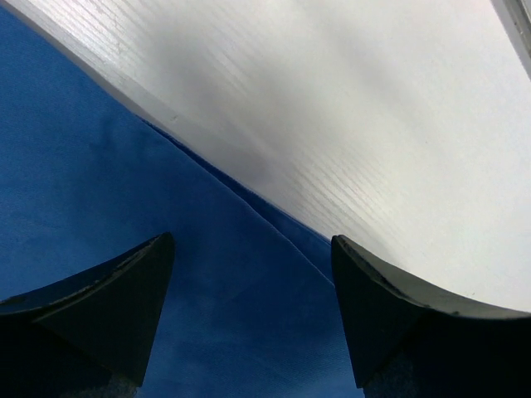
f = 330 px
the blue cloth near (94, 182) left or right of hand	Left
